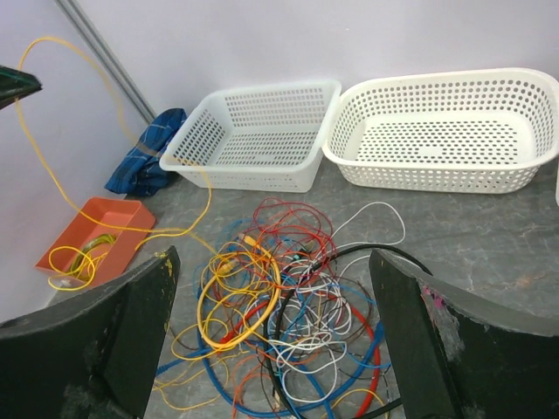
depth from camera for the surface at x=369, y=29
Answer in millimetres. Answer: ~609 millimetres
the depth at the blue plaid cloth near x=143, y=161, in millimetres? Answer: ~791 millimetres
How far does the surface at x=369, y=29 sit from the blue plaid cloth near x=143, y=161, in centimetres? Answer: ~55.2 centimetres
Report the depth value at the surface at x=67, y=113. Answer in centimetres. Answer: ~79.9 centimetres
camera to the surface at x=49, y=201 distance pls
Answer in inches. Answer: ~30.6 inches
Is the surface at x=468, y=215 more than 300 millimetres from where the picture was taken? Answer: yes
